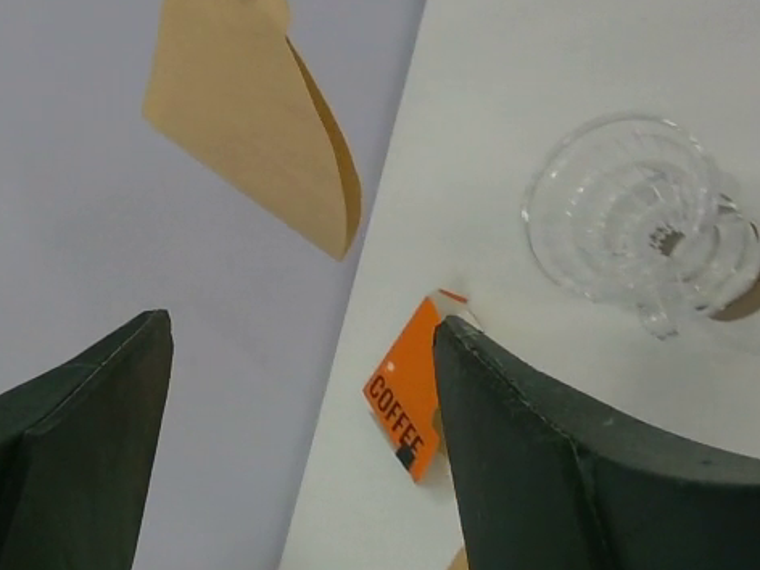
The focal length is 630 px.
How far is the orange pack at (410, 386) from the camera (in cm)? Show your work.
Physical size ≈ 15.9 cm
Edge pixels: (394, 450), (435, 291)
Apparent size = sqrt((435 - 394)^2 + (450 - 291)^2) = 164 px
Depth = focal length * physical size / apparent size = 630 * 15.9 / 164 = 61.1 cm
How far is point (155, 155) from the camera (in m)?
0.67
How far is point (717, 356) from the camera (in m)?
0.46
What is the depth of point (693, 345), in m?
0.47
